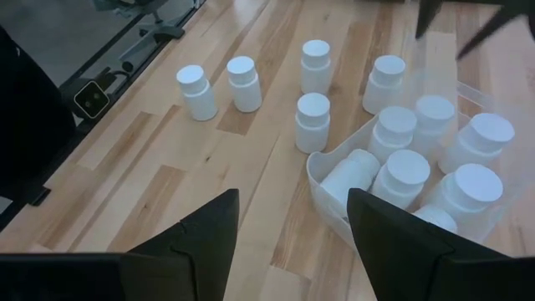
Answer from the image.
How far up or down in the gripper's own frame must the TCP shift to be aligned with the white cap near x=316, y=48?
up: 5.8 centimetres
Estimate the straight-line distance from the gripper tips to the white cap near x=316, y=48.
29.2 centimetres
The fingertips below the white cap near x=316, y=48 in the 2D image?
yes
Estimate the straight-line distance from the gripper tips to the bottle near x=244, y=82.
26.8 centimetres
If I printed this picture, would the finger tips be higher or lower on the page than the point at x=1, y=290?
higher
